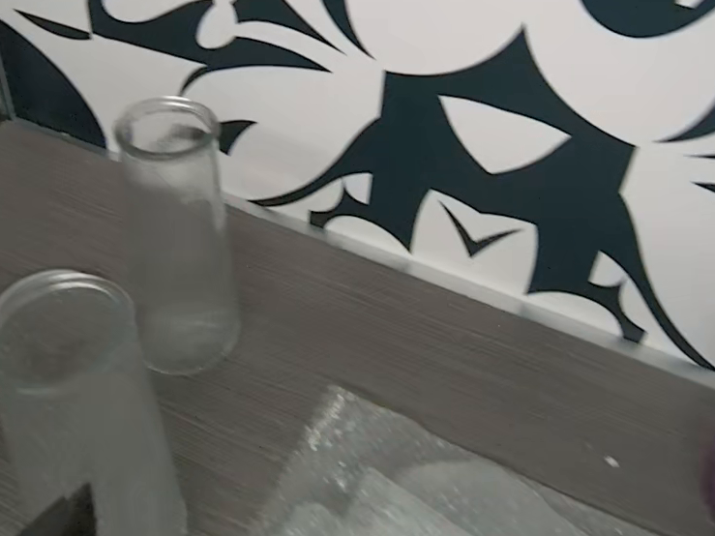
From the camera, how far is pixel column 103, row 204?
That's 70.3 cm.
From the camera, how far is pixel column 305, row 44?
That's 59.6 cm.
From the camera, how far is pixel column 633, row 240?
That's 57.4 cm.
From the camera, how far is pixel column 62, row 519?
That's 9.4 cm.
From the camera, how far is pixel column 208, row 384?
That's 56.6 cm.
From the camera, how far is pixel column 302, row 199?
That's 71.0 cm.
